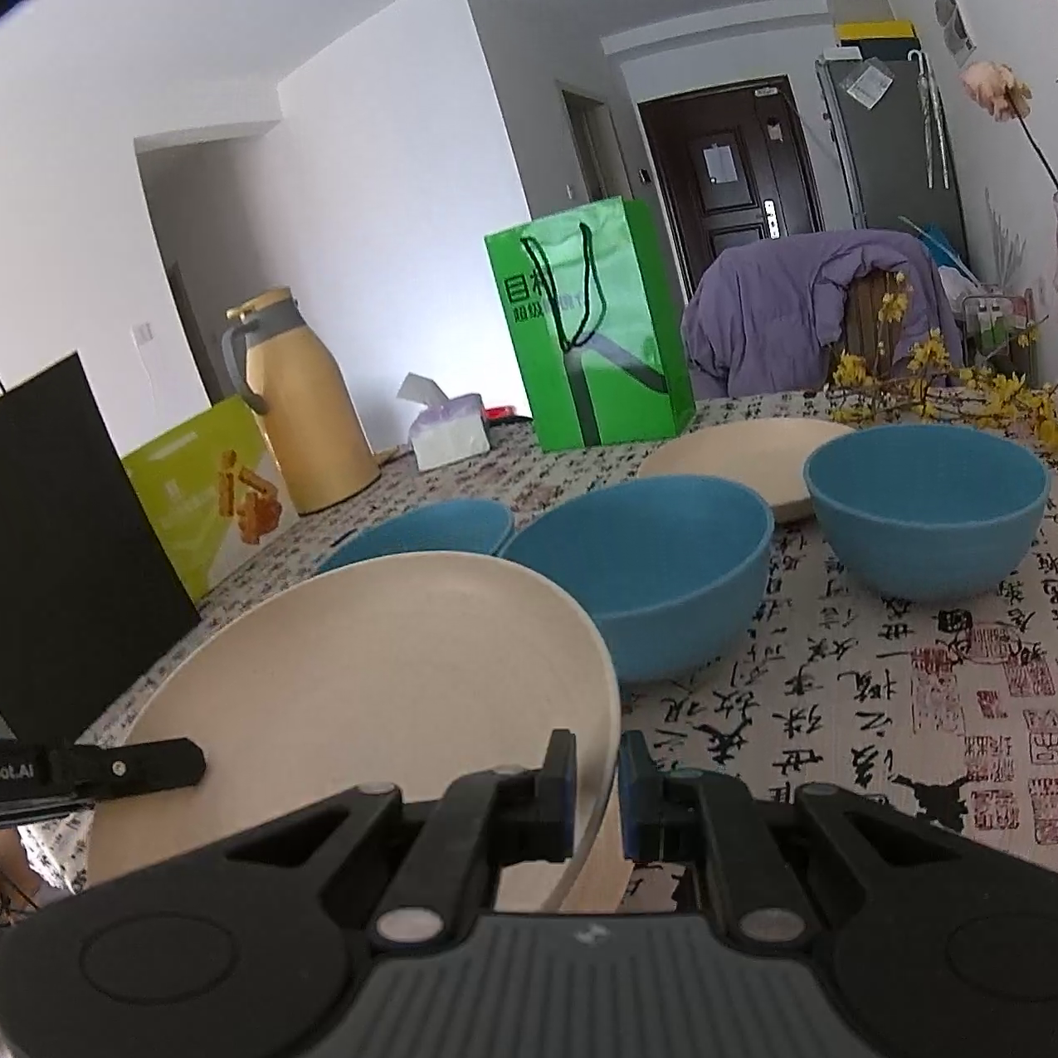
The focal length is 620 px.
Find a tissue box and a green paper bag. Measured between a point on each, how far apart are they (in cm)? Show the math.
Tissue box: pixel (446, 432), depth ~ 79.5 cm
Green paper bag: pixel (584, 294), depth ~ 62.1 cm
Difference in the image plane ~ 21.9 cm
Depth difference = 79.5 - 62.1 = 17.4 cm
Total distance = sqrt(difference in the image plane**2 + depth difference**2) = sqrt(21.9**2 + 17.4**2) = 28.0 cm
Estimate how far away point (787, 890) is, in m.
0.061
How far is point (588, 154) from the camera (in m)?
3.341
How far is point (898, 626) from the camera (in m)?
0.323
